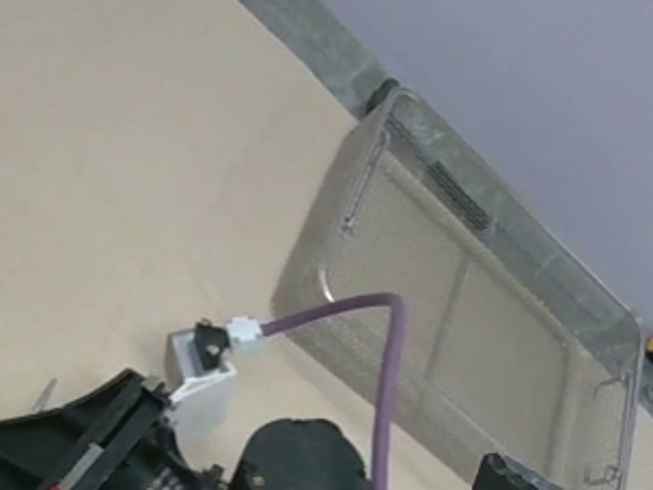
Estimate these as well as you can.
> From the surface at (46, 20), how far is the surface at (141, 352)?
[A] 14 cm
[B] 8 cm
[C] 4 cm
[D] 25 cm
[D]
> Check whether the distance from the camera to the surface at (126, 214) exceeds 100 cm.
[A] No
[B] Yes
[A]
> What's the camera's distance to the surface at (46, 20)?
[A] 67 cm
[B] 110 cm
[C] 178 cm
[A]
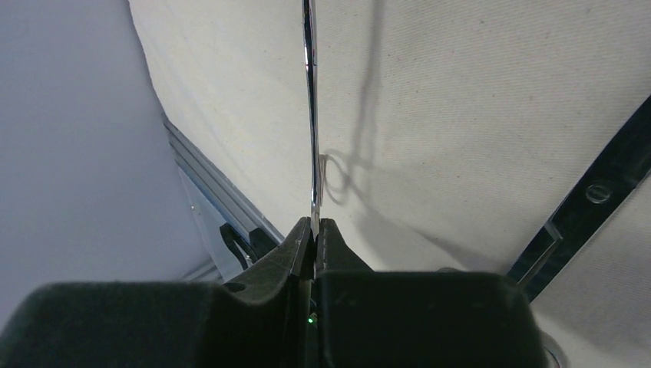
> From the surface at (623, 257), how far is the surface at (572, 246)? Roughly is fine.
1 cm
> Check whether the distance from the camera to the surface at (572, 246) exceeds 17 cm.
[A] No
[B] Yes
[A]
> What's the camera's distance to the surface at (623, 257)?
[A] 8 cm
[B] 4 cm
[A]
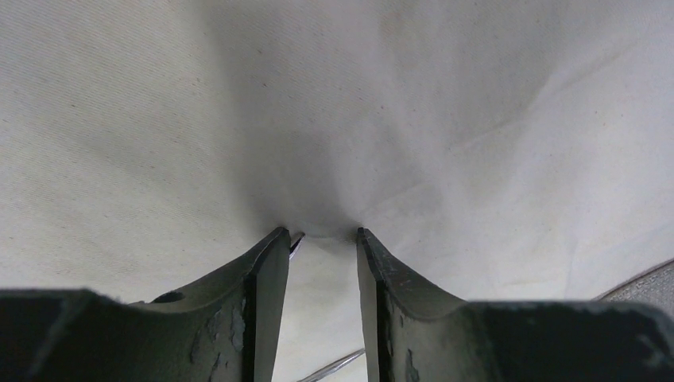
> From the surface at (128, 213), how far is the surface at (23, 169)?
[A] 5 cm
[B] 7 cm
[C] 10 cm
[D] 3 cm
[D]
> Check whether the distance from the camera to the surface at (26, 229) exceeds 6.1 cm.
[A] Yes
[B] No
[A]
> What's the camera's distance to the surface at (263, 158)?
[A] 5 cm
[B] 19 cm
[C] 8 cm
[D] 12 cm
[D]
